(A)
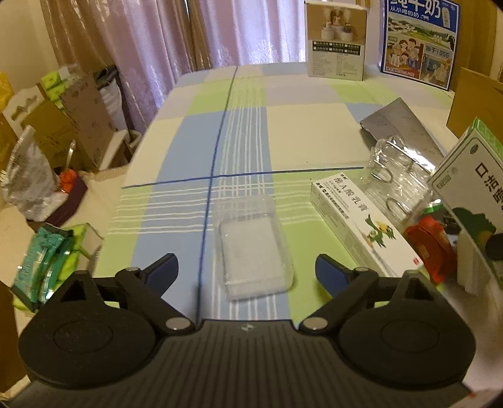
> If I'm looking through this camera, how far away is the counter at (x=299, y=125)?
approximately 0.332 meters
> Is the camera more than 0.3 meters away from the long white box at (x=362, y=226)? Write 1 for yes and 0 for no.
0
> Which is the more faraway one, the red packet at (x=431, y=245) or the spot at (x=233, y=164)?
the spot at (x=233, y=164)
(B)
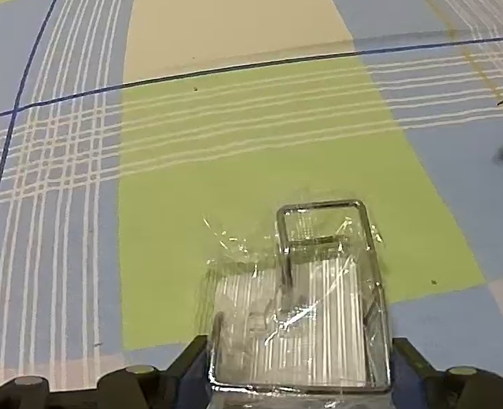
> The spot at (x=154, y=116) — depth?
approximately 0.275 meters
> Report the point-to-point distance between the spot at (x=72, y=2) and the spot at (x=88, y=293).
approximately 0.276 meters
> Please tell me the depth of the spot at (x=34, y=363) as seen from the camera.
approximately 0.186 meters
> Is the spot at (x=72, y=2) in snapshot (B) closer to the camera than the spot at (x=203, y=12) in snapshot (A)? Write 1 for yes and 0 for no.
1
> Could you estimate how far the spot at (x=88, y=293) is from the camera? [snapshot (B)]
approximately 0.206 meters
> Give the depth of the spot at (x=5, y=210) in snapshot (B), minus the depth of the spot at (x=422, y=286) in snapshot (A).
0.173 meters
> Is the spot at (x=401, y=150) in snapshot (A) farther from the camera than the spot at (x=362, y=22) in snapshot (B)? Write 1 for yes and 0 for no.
0
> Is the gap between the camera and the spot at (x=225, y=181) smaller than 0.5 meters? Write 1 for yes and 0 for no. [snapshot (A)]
1
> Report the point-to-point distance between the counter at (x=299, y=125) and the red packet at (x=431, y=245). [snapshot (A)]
approximately 0.245 meters
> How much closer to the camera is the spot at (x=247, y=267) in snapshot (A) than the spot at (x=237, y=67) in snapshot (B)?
0.104 meters
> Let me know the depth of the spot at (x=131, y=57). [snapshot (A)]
approximately 1.119 meters
